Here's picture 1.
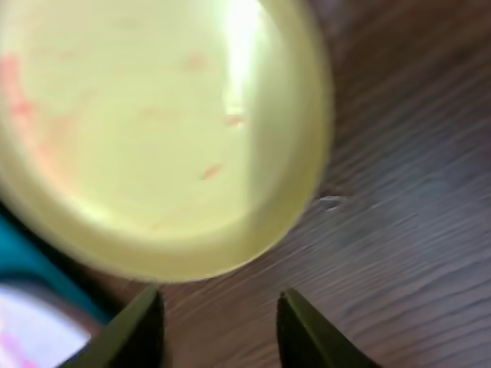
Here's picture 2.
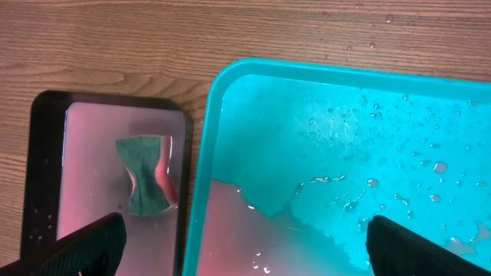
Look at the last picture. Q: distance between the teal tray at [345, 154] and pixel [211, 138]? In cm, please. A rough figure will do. 15
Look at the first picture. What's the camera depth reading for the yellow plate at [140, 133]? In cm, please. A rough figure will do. 17
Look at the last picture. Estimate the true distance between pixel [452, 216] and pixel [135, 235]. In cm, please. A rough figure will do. 36
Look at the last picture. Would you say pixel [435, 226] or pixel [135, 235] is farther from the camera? pixel [135, 235]
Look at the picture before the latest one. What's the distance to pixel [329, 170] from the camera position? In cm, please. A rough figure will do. 16
